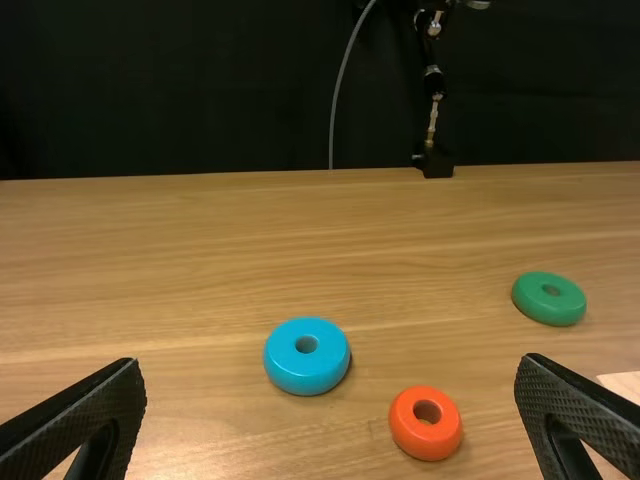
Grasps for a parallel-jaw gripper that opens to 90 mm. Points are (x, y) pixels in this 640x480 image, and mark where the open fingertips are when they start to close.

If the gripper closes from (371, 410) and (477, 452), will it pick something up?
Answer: Yes

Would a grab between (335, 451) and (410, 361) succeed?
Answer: No

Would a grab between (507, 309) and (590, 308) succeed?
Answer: Yes

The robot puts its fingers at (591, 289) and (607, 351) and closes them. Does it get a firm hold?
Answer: No

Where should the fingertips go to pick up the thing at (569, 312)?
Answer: [[500, 286], [596, 323]]

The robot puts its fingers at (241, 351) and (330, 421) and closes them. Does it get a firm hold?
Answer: No

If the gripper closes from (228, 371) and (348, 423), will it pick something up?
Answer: No

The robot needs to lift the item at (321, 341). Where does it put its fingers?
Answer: [[250, 361], [363, 361]]

